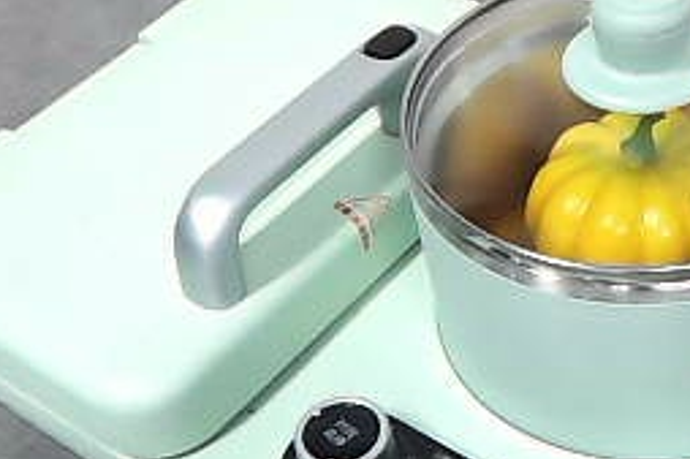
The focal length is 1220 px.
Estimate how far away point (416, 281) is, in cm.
47.7
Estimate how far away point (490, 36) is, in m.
0.43
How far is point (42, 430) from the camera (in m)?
0.48
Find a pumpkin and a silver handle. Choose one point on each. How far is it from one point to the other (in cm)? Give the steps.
Pumpkin: pixel (634, 191), depth ≈ 42.4 cm
Silver handle: pixel (370, 77), depth ≈ 45.1 cm
Difference across the image ≈ 10.4 cm
Depth difference = 45.1 - 42.4 = 2.7 cm
Total distance = √(difference across the image² + depth difference²) = √(10.4² + 2.7²) = 10.7 cm
